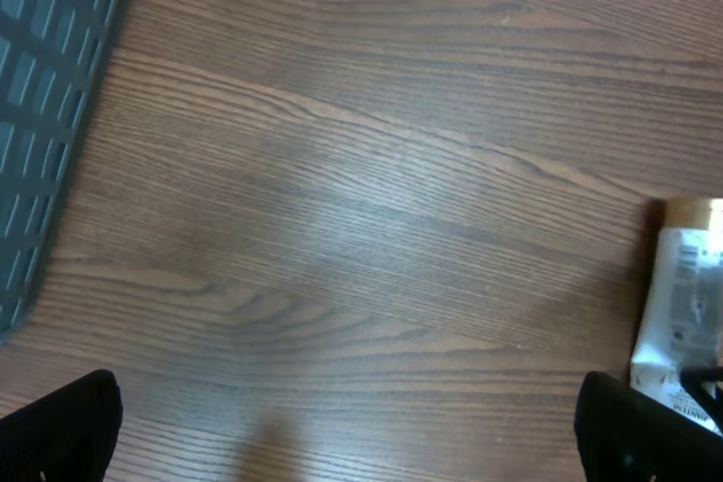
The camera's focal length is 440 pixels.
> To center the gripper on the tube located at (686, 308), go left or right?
right
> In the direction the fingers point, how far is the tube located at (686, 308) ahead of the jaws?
about 0.215 m
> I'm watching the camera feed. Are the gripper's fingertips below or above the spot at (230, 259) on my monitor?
below
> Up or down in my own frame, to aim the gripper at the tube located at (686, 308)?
down
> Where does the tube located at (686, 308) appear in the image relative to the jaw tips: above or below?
above
